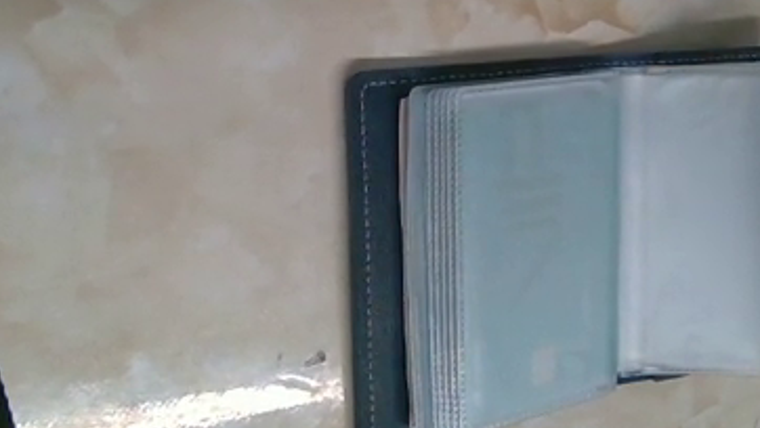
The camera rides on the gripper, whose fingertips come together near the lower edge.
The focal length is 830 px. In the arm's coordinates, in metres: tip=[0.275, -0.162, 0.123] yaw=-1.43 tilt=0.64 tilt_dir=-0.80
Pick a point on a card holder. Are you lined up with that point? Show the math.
Card holder: pixel (381, 397)
Going straight down, the gripper lands at: (160, 220)
Offset right in the picture ≈ 0.055 m
Offset up in the picture ≈ -0.053 m
Picture right, in the arm's axes = (cos(yaw), sin(yaw)) = (cos(-1.43), sin(-1.43)) = (0.140, -0.990)
Picture up, in the arm's axes = (-sin(yaw), cos(yaw)) = (0.990, 0.140)
Move = offset right × picture right + offset up × picture up = 0.055 × (0.140, -0.990) + (-0.053) × (0.990, 0.140) = (-0.045, -0.062) m
Target = tip + move = (0.275, -0.162) + (-0.045, -0.062) = (0.230, -0.224) m
Length of the move = √((-0.045)² + (-0.062)²) = 0.077 m
Lined up (within 0.02 m)? 0.077 ≥ 0.02, so no
